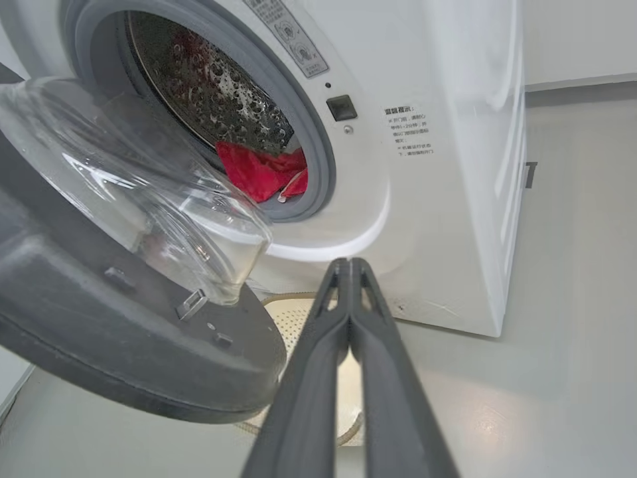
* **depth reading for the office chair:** not visible
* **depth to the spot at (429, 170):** 289 mm
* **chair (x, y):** chair not found
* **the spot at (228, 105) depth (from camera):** 560 mm
